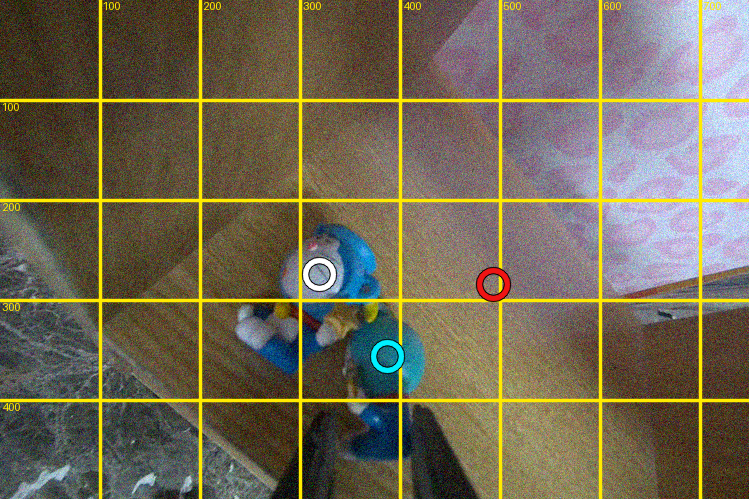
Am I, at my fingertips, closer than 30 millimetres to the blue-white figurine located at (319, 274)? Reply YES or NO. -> NO.
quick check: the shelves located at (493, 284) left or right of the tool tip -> Right.
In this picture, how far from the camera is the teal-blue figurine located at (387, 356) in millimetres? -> 99 millimetres.
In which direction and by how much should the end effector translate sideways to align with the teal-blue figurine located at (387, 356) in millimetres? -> Right: 4 millimetres.
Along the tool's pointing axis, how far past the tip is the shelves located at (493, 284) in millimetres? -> 97 millimetres.
